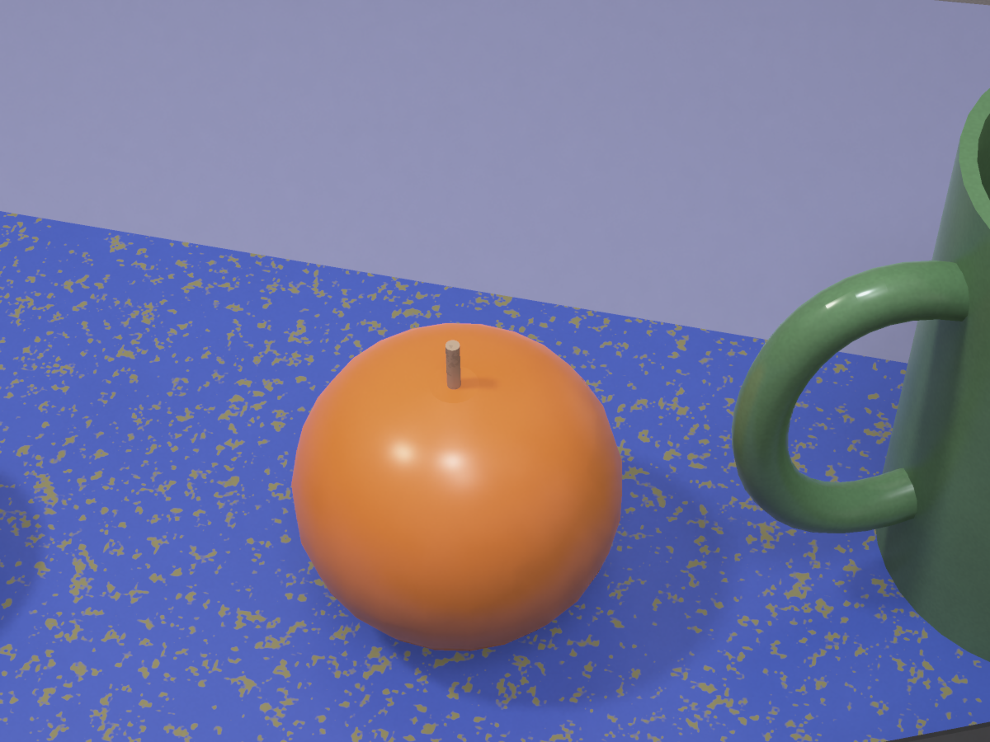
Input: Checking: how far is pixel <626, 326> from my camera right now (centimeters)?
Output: ~41.6 centimetres
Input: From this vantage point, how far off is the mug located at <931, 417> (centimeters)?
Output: ~33.3 centimetres
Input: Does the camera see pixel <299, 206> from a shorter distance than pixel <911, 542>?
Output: No
